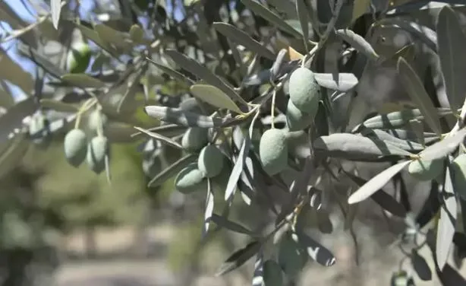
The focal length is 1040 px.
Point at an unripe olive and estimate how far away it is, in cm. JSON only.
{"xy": [273, 151], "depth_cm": 52.2}
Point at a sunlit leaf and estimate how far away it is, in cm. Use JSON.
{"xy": [418, 94], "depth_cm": 51.0}
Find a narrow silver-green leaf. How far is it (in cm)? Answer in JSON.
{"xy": [446, 222], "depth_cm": 51.8}
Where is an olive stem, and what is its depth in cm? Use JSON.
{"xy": [273, 108], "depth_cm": 54.5}
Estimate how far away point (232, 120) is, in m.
0.561
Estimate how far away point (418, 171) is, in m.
0.508
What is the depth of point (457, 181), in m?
0.506
